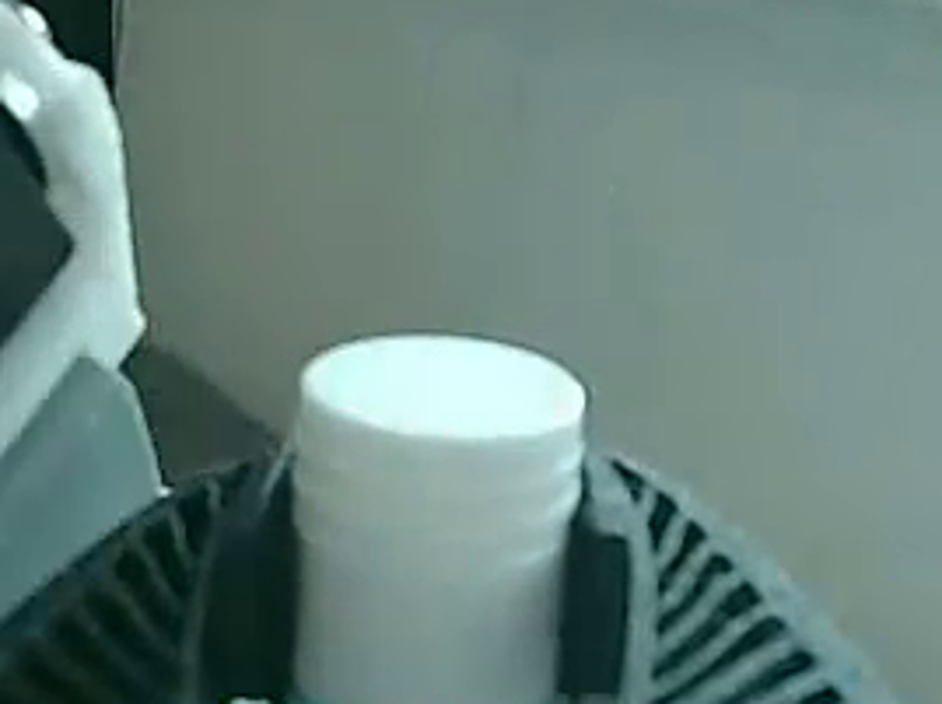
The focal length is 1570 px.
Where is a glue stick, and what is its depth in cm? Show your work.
Position in the image: (435, 450)
Endpoints: (296, 680), (551, 690)
Size in pixels = sqrt((551 - 296)^2 + (690 - 680)^2) = 255 px
Real size: about 1.9 cm
Distance from the camera = focal length * real size / size in pixels = 1570 * 1.9 / 255 = 11.7 cm
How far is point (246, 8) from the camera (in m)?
0.685
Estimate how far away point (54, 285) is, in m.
0.125
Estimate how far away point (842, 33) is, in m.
0.488
